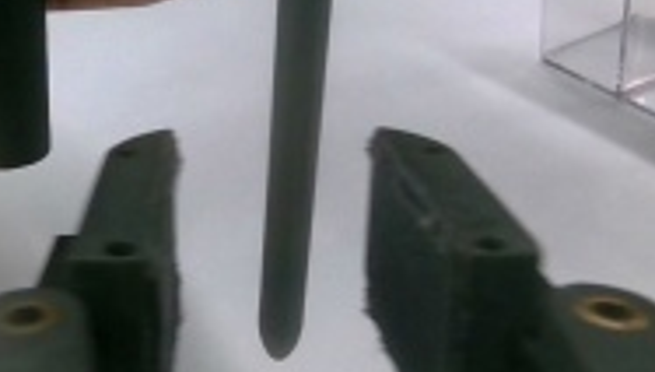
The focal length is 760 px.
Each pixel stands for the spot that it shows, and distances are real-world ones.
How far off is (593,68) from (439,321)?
23.0 cm

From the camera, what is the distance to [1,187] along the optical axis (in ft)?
0.92

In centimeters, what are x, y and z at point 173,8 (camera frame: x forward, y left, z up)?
(40.5, 8.5, 9.7)

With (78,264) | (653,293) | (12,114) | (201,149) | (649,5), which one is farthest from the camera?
(201,149)

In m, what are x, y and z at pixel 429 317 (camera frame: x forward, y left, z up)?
(0.083, -0.010, -0.014)

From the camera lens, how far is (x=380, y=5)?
37.2cm

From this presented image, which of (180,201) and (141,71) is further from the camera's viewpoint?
(141,71)

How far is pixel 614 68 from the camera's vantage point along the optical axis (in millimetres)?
278

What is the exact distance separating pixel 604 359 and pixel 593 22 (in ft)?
0.77

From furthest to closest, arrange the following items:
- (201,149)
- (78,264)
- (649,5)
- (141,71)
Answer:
(141,71) → (201,149) → (649,5) → (78,264)

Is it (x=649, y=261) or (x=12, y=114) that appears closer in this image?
(x=12, y=114)

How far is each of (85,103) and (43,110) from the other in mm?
142

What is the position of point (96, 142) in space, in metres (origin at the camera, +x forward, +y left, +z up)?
(0.300, 0.095, 0.018)

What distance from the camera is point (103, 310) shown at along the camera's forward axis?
7.3 cm

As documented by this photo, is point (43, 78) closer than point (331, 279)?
Yes

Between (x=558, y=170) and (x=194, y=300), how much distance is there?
0.401 ft

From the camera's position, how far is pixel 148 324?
0.07m

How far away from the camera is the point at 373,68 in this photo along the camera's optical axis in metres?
0.32

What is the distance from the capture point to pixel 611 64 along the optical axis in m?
0.28

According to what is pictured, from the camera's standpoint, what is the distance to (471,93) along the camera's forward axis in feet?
0.98

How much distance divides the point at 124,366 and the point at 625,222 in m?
0.19

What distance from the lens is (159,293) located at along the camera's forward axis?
7.4cm

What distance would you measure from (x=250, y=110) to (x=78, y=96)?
8.7 centimetres
